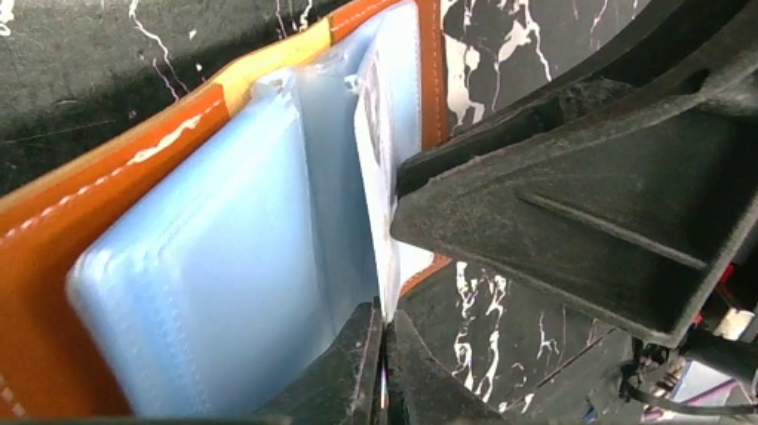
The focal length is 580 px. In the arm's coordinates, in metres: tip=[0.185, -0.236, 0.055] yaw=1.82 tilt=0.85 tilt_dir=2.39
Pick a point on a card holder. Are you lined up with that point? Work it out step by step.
Card holder: at (233, 271)
Where the gripper would land if lowered vertically: (290, 264)
Error right in the image ≈ -0.043 m
Error up in the image ≈ 0.031 m
Image right, in the arm's axes = (cos(yaw), sin(yaw)) = (cos(1.82), sin(1.82)) = (-0.247, 0.969)
Image up, in the arm's axes = (-sin(yaw), cos(yaw)) = (-0.969, -0.247)
Move = error right × image right + error up × image up = -0.043 × (-0.247, 0.969) + 0.031 × (-0.969, -0.247) = (-0.019, -0.049) m
New position = tip + move = (0.185, -0.236) + (-0.019, -0.049) = (0.166, -0.285) m
Length of the move = √((-0.019)² + (-0.049)²) = 0.053 m
Lined up (within 0.02 m)? 0.053 ≥ 0.02, so no
